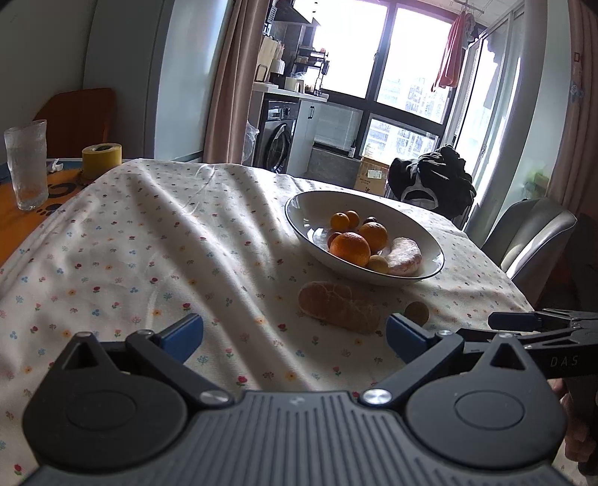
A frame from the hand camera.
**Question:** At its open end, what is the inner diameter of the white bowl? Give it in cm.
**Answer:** 20 cm.

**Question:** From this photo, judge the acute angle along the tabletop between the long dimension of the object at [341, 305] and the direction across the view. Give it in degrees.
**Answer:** 15°.

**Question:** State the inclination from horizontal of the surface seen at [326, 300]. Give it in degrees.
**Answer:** 37°.

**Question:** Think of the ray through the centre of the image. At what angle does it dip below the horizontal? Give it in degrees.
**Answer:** 30°.

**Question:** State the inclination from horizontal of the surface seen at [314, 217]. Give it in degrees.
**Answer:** 36°.

